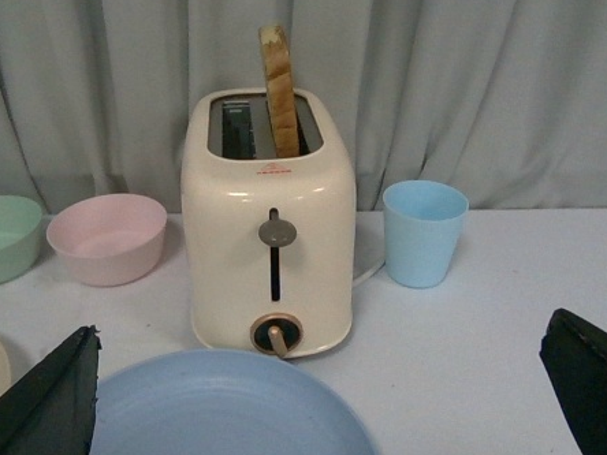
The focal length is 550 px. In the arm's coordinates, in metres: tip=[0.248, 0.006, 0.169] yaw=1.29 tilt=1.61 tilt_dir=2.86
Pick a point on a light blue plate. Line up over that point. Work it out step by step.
Light blue plate: at (226, 448)
Going straight down, the gripper lands: below the picture
Gap right in the picture ≈ -0.035 m
Gap up in the picture ≈ 0.169 m
Picture right, in the arm's axes = (cos(yaw), sin(yaw)) = (cos(1.29), sin(1.29)) = (0.277, 0.961)
Picture up, in the arm's axes = (-sin(yaw), cos(yaw)) = (-0.961, 0.277)
Move = gap right × picture right + gap up × picture up = -0.035 × (0.277, 0.961) + 0.169 × (-0.961, 0.277) = (-0.172, 0.013) m
Goal = tip + move = (0.248, 0.006) + (-0.172, 0.013) = (0.076, 0.019) m
Distance to move = √((-0.172)² + 0.013²) = 0.172 m
Lined up before moving (within 0.02 m)? 0.172 ≥ 0.02, so no
